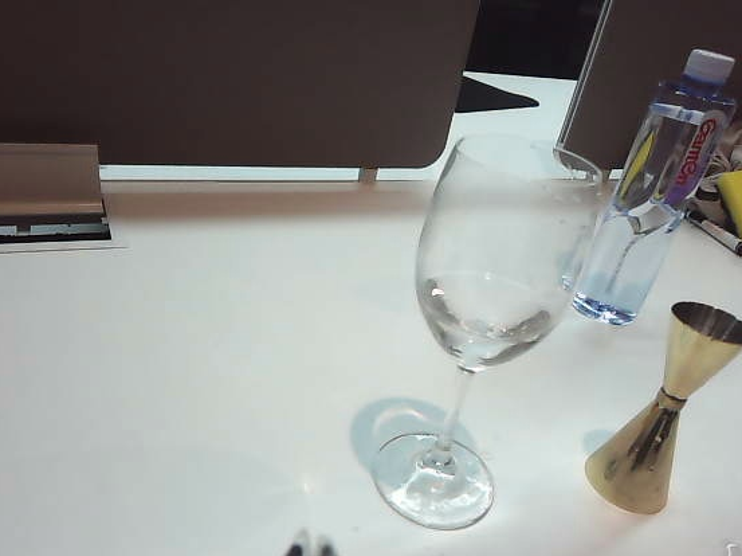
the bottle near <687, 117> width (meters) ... 0.05
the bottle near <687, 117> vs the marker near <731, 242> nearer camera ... bottle
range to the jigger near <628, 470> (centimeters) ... 37
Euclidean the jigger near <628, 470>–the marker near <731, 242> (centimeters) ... 55
